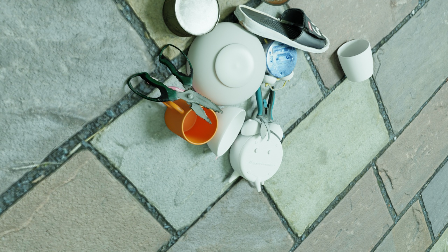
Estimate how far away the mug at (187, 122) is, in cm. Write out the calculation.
Opposite edges: (164, 114), (216, 131)
True size parallel to the image plane ≈ 10.9 cm
Size in pixels = √((216 - 164)² + (131 - 114)²) = 55 px
Focal length ≈ 320 px
Depth = focal length × true size / size in pixels = 320 × 10.9 / 55 = 63.4 cm
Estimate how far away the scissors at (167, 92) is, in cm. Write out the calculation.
Opposite edges: (162, 47), (221, 113)
True size parallel to the image plane ≈ 16.4 cm
Size in pixels = √((221 - 162)² + (113 - 47)²) = 89 px
Depth = focal length × true size / size in pixels = 320 × 16.4 / 89 = 59.0 cm
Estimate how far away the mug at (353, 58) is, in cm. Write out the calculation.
Opposite edges: (355, 39), (355, 82)
True size parallel to the image plane ≈ 11.7 cm
Size in pixels = 82 - 39 = 43 px
Depth = focal length × true size / size in pixels = 320 × 11.7 / 43 = 87.1 cm
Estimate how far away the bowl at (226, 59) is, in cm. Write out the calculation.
Opposite edges: (226, 22), (226, 106)
True size parallel to the image plane ≈ 17.4 cm
Size in pixels = 106 - 22 = 84 px
Depth = focal length × true size / size in pixels = 320 × 17.4 / 84 = 66.3 cm
